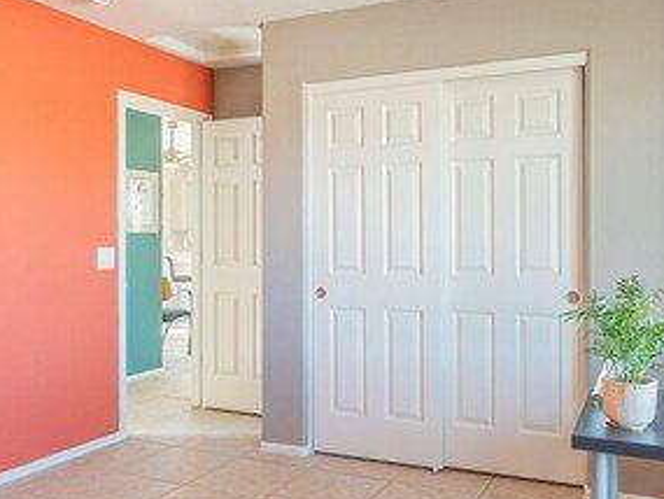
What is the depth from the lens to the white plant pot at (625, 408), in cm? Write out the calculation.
Edges: (601, 404), (657, 404)
Physical span parallel to the image plane ≈ 15.1 cm
Apparent span = 657 − 601 = 56 px
Focal length ≈ 620 px
Depth = focal length × physical span ÷ apparent span = 620 × 15.1 ÷ 56 = 167.2 cm
